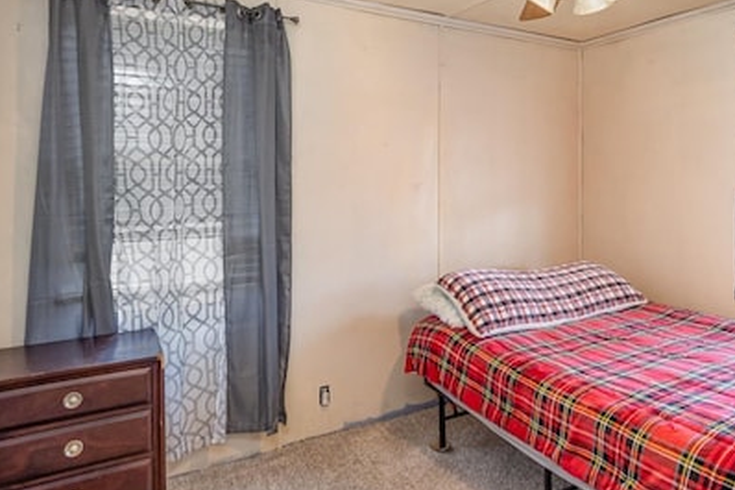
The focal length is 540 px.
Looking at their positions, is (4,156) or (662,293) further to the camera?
(662,293)

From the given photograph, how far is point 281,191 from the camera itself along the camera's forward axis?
2.85 meters

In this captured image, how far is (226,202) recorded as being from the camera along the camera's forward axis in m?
2.75

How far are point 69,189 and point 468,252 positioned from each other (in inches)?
85.4

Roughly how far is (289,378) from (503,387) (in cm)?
123

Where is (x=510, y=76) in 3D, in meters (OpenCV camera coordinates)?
(0.97, -1.14, 3.48)

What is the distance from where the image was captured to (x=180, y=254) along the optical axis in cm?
270

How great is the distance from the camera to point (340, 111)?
3.01 meters

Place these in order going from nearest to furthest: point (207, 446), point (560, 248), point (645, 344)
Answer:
point (645, 344) < point (207, 446) < point (560, 248)

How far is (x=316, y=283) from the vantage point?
3055mm

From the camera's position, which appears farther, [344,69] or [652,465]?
[344,69]

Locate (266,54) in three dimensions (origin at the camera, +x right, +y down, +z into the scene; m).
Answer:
(-0.49, -0.96, 2.74)

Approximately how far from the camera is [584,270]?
10.3 feet

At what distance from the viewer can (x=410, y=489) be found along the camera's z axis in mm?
2592

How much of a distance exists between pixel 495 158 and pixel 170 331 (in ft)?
7.06

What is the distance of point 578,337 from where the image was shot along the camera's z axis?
2575 millimetres

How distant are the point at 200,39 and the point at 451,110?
149 cm

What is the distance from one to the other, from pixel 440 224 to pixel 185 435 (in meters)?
1.74

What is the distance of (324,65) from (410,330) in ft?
5.33

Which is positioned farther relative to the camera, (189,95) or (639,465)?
(189,95)

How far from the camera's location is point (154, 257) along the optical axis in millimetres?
2657

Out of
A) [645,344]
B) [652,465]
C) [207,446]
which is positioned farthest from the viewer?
[207,446]

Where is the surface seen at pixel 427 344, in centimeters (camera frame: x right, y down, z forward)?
(33, 51, 288)
